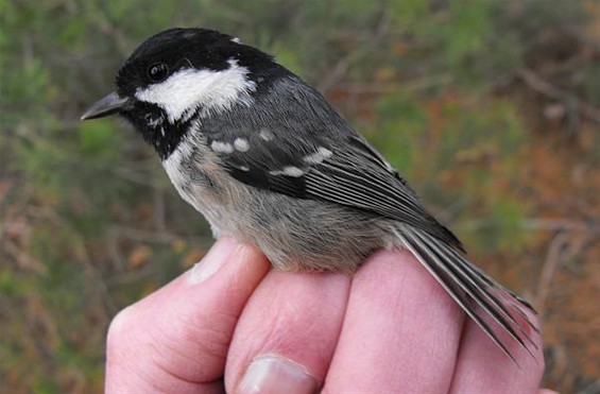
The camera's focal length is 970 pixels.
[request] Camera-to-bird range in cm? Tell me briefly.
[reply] Looking through the camera, the bird is about 16.6cm away.
